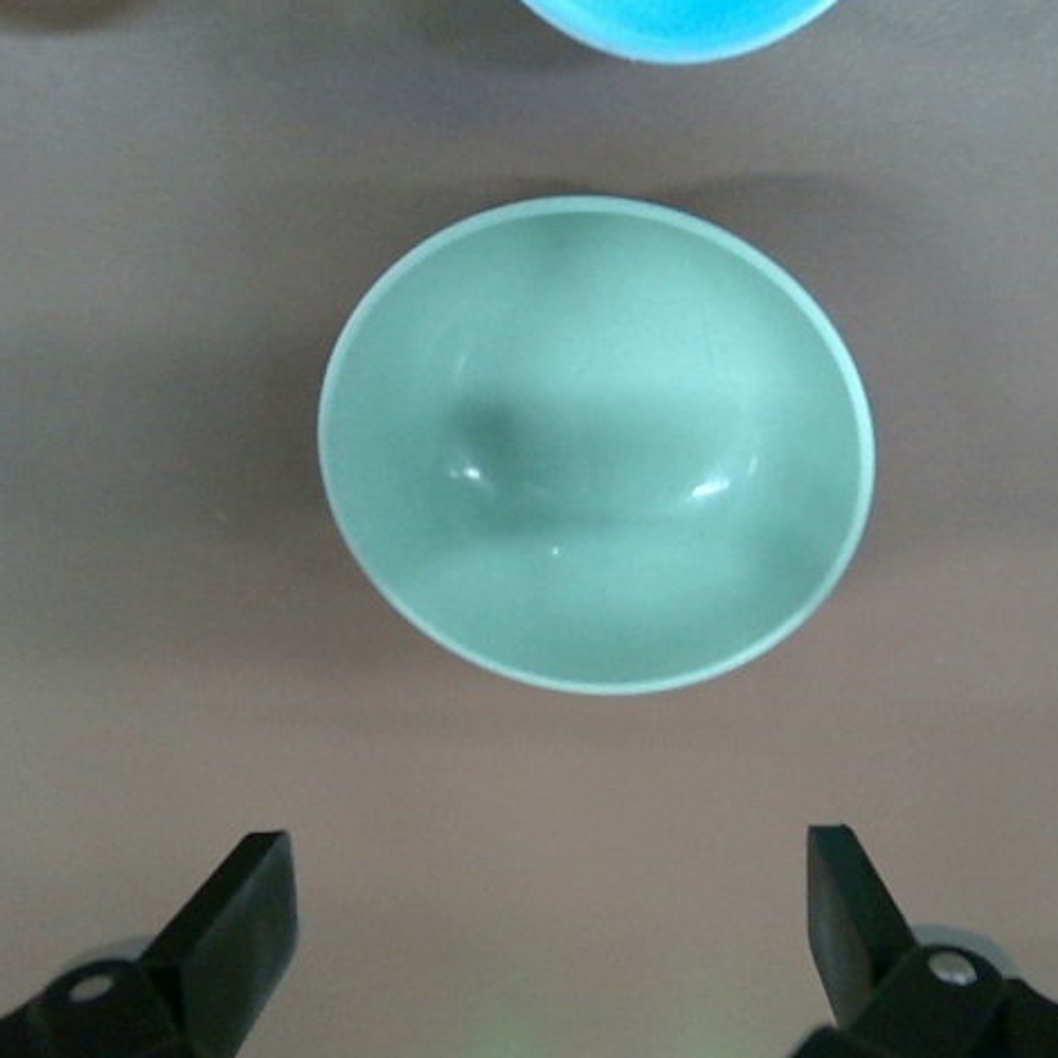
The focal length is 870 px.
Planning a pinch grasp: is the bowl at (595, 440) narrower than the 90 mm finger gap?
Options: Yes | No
No

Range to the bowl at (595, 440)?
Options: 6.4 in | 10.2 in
10.2 in

